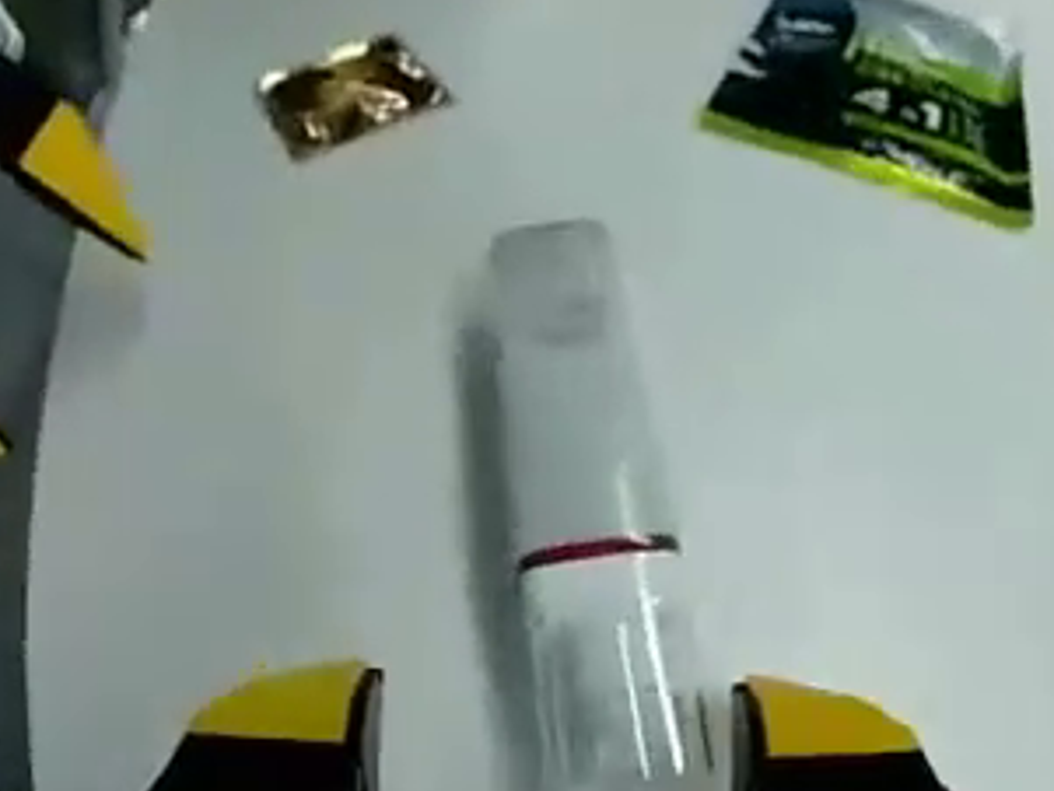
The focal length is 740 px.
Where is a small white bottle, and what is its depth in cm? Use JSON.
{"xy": [625, 715], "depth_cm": 10.2}
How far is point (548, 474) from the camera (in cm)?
12.8
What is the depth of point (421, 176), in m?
0.226
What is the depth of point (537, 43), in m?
0.276
